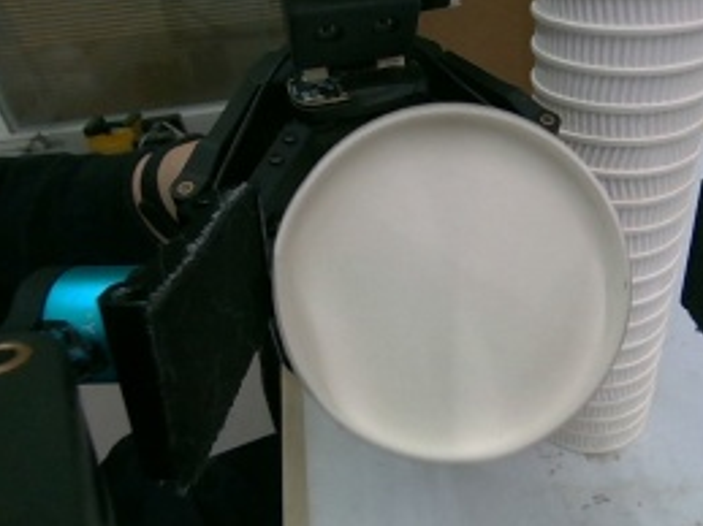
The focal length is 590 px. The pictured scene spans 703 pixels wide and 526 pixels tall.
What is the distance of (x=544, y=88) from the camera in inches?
9.53

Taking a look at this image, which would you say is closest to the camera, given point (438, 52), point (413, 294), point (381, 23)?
point (413, 294)

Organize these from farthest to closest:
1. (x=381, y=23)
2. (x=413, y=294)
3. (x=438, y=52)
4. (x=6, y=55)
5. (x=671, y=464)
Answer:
(x=6, y=55) → (x=671, y=464) → (x=438, y=52) → (x=381, y=23) → (x=413, y=294)

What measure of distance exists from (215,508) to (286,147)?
0.32 m

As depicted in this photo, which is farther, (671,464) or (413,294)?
(671,464)

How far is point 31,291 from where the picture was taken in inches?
3.48

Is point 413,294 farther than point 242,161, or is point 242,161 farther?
point 242,161

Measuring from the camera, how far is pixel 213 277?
0.288ft

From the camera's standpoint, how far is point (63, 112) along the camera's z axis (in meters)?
2.63

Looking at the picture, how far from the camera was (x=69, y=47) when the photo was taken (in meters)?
2.48

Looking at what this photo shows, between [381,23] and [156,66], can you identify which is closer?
[381,23]

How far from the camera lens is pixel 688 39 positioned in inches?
7.98

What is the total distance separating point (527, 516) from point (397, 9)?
27.2cm

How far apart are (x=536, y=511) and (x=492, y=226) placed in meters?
0.28

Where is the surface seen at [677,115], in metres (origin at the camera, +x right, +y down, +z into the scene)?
(0.130, -0.059, 0.219)

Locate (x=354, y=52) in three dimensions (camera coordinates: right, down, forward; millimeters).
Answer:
(1, -69, 194)

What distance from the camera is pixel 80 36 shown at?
246.6 centimetres

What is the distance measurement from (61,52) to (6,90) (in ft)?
0.91

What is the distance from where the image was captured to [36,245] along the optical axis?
13.76 inches

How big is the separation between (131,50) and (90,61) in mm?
166

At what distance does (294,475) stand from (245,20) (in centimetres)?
245.7

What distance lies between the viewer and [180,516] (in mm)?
415

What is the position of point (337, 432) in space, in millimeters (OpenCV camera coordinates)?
(-7, 110, 390)
